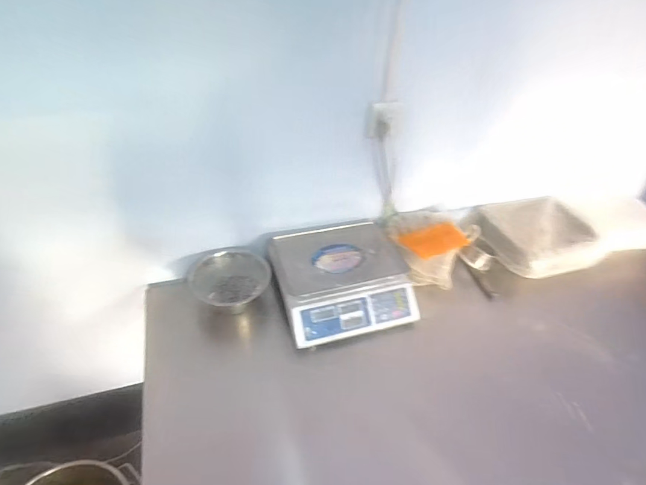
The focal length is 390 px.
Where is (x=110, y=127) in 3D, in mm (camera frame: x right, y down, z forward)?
(-653, -352, 1212)

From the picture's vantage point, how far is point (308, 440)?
1090mm

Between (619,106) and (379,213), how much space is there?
1.23 metres

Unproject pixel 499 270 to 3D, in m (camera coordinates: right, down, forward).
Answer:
(0.557, 0.089, 1.233)

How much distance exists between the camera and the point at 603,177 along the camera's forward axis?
174.7 centimetres

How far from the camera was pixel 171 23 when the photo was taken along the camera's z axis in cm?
114.8

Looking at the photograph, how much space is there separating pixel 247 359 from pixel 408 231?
58.0cm

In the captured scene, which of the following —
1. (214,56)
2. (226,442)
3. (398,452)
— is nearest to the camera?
(226,442)

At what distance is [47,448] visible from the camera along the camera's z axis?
1.71 metres

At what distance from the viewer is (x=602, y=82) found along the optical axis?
1599 millimetres

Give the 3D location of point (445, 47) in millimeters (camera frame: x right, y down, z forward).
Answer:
(539, -854, 1724)

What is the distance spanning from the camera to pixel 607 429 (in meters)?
0.88

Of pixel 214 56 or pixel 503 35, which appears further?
pixel 503 35

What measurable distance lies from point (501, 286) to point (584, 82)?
104.1 centimetres

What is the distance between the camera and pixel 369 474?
1075mm

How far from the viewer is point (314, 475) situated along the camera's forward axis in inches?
42.17

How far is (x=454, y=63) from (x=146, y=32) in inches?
50.79

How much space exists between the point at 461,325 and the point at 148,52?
4.011 ft

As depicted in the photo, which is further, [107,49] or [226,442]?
[107,49]

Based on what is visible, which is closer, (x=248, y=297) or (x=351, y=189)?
(x=248, y=297)

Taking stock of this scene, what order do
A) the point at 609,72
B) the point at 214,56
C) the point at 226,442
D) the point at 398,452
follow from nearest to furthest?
the point at 226,442
the point at 398,452
the point at 214,56
the point at 609,72

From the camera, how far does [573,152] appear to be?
1.76 metres

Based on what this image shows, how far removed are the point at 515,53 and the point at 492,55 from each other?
0.301 feet
